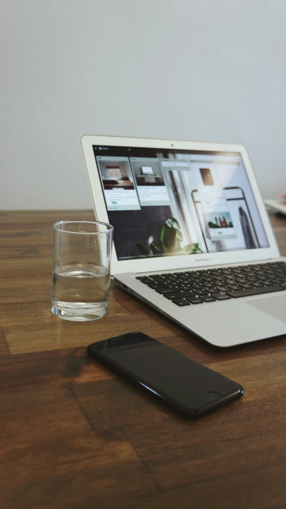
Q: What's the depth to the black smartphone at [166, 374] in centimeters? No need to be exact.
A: 62 cm
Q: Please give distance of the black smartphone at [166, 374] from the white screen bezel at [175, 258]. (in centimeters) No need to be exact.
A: 28 cm
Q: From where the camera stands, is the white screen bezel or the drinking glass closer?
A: the drinking glass
